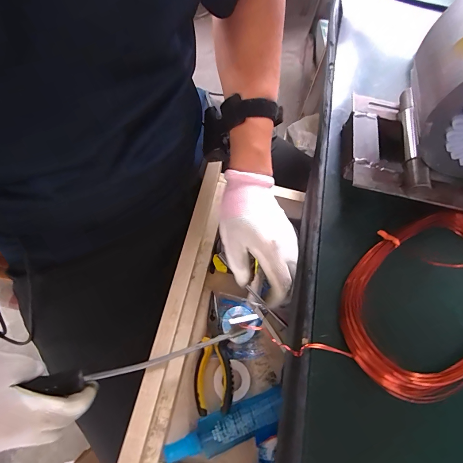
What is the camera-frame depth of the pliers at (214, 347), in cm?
38.8
